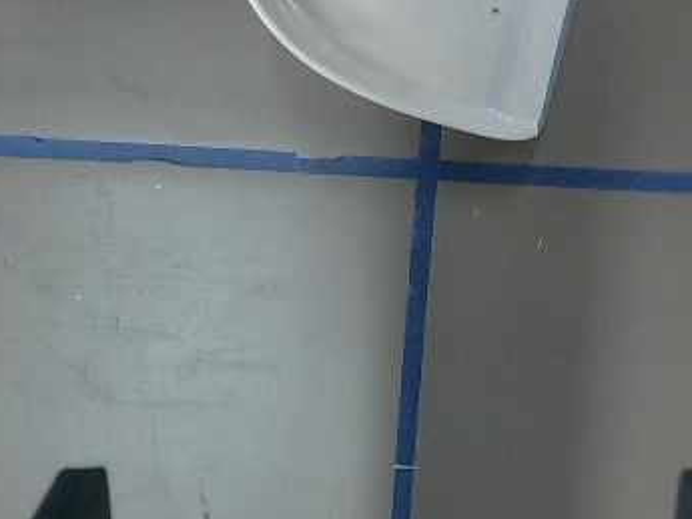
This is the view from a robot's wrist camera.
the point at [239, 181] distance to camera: 45.0 cm
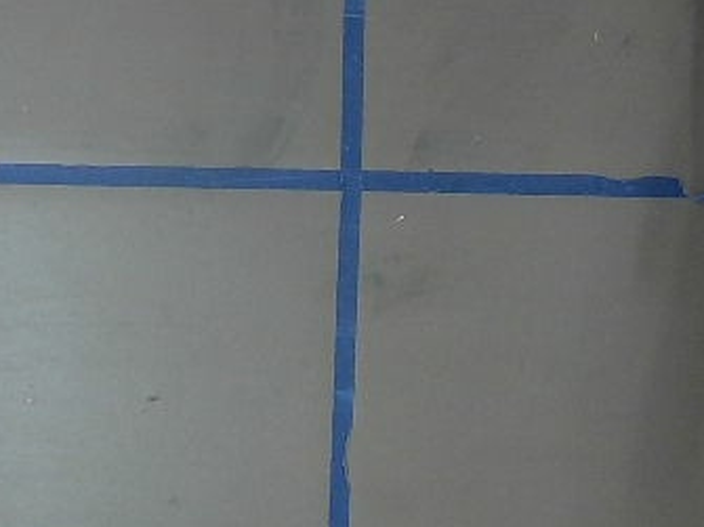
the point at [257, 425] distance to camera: 47.9 cm
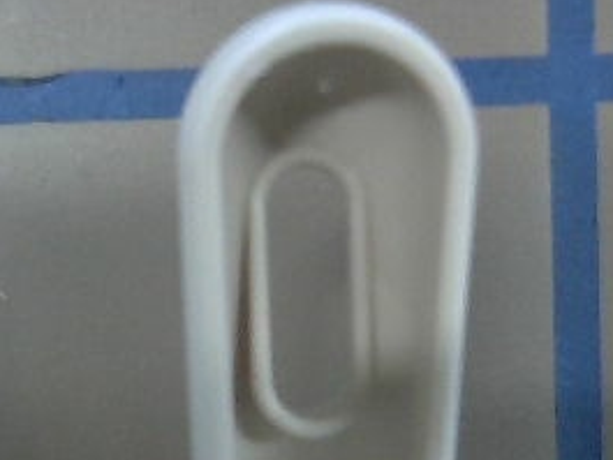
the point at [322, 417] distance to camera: 14.8 cm
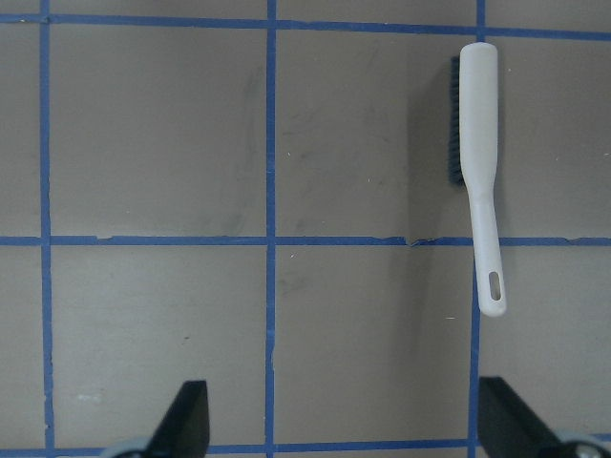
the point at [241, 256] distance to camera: 49.5 cm
